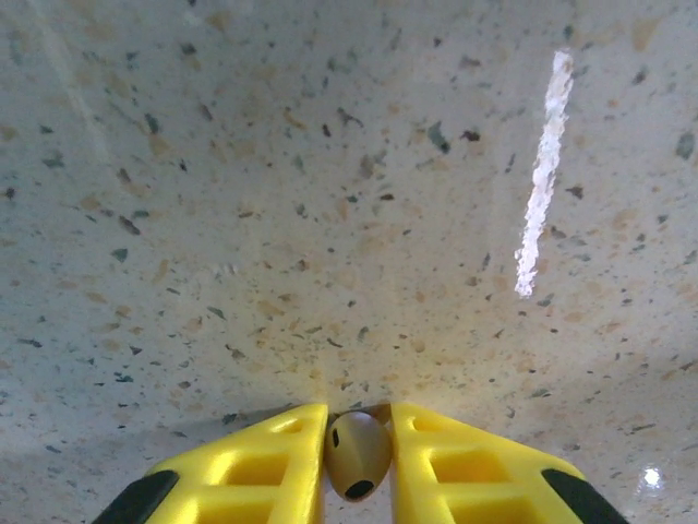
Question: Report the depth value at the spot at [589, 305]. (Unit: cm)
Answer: 7.4cm

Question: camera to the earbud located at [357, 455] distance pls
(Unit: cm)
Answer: 7.9cm

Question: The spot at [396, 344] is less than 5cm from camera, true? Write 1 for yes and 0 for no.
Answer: 0

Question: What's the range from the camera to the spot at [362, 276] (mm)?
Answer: 69mm

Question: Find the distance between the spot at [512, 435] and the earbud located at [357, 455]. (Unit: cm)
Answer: 4.1cm

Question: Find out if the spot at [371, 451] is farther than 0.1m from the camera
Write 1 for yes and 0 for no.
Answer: 0

